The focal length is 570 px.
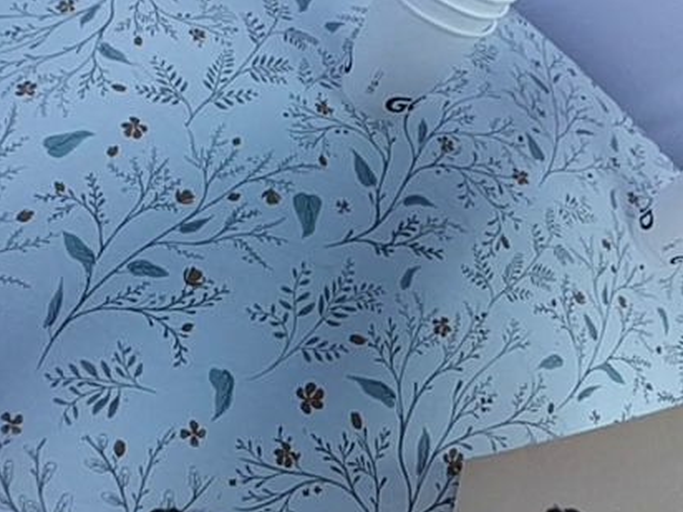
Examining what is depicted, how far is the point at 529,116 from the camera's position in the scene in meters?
0.52

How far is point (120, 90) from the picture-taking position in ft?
1.15

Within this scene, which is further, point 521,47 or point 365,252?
point 521,47

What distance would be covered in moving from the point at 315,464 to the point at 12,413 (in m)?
0.16

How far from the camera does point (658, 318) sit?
0.46 m

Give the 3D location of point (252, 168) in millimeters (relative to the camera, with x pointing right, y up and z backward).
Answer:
(-58, 57, -363)

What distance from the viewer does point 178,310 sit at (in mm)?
299

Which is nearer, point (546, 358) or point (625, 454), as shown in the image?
point (625, 454)

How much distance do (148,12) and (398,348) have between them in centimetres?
31.0

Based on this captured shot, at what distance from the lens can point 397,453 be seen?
1.010 ft

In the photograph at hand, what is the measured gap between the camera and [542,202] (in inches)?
18.25

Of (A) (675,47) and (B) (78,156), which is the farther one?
(A) (675,47)

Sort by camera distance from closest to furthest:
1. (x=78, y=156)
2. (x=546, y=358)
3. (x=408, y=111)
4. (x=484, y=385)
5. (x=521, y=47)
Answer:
1. (x=78, y=156)
2. (x=484, y=385)
3. (x=546, y=358)
4. (x=408, y=111)
5. (x=521, y=47)

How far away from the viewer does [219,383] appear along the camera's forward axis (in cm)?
28.8

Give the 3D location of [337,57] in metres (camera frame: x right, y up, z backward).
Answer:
(-0.004, 0.164, -0.448)

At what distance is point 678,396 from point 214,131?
17.17 inches

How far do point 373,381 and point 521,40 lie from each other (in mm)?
459

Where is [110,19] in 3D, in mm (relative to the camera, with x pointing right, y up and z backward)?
(-174, 177, -375)

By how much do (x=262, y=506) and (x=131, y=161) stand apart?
214 millimetres

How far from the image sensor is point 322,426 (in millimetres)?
299

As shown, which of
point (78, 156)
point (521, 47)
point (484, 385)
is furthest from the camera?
point (521, 47)

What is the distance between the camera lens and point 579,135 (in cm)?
54.4

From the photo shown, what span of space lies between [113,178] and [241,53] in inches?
5.95
